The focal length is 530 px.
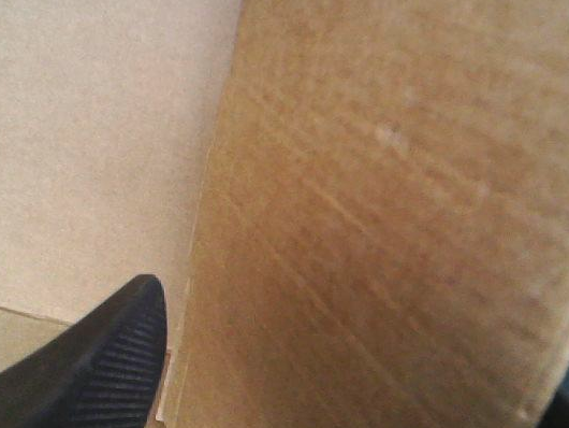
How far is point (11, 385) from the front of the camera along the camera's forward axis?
3.11 inches

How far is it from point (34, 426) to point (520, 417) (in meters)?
0.065

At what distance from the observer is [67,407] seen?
7.8 cm

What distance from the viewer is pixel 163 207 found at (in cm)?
20.0

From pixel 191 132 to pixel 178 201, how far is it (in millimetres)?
26

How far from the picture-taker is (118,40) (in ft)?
0.612

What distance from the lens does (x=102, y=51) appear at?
188mm

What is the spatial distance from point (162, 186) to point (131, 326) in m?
0.102

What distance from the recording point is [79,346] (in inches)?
3.53

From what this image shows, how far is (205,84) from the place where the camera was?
7.39 inches

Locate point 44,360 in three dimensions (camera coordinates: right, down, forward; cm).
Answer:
(-3.7, 2.3, 8.6)

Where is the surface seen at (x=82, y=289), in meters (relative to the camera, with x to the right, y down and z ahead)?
(-0.078, 0.029, 0.211)

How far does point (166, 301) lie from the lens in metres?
0.209

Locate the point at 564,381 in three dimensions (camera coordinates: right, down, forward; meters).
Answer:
(0.039, 0.023, 0.076)

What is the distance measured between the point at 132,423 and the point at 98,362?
0.024 metres

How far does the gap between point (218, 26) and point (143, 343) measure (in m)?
0.117

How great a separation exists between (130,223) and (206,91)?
58 mm

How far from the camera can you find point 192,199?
7.80 inches
